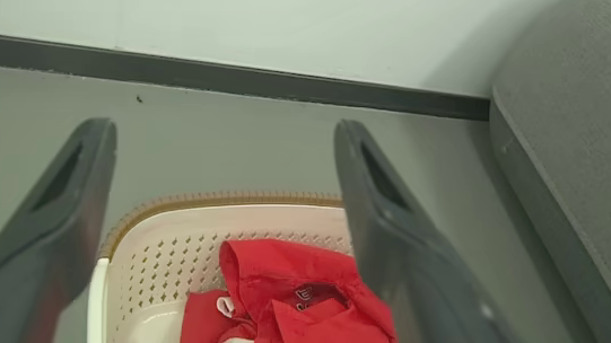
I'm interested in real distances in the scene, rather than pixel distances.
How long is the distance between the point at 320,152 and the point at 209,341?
1.100 feet

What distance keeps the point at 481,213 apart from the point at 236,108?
35.6 cm

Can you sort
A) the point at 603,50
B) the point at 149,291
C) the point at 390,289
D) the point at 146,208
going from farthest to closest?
the point at 603,50
the point at 149,291
the point at 146,208
the point at 390,289

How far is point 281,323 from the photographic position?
443 millimetres

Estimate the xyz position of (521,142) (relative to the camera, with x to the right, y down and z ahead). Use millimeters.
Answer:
(266, -38, 722)

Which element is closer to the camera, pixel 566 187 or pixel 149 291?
pixel 149 291

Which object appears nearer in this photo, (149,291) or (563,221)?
(149,291)

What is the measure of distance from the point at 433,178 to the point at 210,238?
15.64 inches

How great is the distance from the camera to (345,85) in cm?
79.9

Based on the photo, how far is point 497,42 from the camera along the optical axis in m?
0.792

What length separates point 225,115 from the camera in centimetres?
73.0

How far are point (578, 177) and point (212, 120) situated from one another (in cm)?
43.1

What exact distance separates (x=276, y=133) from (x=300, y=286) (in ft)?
0.944

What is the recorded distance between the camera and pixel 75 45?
656 millimetres

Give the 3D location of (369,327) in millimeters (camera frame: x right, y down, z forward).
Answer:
(50, 123, 461)

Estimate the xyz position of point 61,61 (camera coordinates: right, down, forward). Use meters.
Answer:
(-0.314, -0.142, 0.662)

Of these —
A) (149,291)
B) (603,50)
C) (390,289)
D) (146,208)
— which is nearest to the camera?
(390,289)

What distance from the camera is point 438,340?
0.073 metres

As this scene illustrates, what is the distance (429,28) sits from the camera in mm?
749

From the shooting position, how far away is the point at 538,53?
70.5 centimetres

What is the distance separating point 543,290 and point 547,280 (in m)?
0.016

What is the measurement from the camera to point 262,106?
0.766 meters

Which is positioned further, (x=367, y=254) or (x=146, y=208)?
(x=146, y=208)
